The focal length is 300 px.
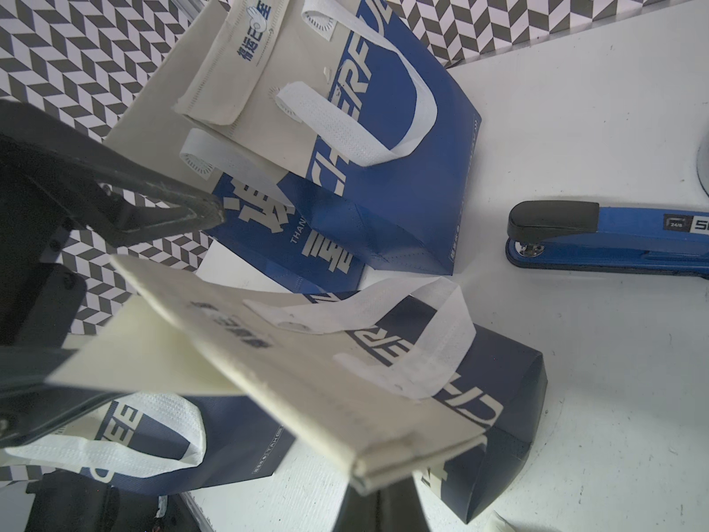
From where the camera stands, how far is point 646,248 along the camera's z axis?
0.716 feet

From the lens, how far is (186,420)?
0.237 m

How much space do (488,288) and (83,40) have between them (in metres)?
0.738

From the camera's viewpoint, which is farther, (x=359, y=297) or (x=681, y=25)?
(x=681, y=25)

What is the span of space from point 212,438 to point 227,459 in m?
0.036

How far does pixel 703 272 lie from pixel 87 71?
2.776 ft

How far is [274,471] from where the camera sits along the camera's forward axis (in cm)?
32.9

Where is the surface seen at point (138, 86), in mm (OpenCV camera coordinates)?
(-418, -323, 587)

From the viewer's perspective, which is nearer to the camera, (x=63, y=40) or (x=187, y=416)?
(x=187, y=416)

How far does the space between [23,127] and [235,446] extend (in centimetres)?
25.4

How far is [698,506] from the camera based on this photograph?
177mm

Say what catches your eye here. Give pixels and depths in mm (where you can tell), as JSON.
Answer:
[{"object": "receipt", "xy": [168, 364]}, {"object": "stapler", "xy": [624, 240], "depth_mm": 221}, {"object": "bag", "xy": [467, 383]}]

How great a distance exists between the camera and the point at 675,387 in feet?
0.672

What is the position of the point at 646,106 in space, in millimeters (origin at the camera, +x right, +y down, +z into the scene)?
(295, -151, 303)

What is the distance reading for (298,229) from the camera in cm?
33.4

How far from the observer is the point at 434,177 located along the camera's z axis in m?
0.303

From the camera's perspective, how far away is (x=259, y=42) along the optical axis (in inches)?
8.87

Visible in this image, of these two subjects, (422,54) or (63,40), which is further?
(63,40)
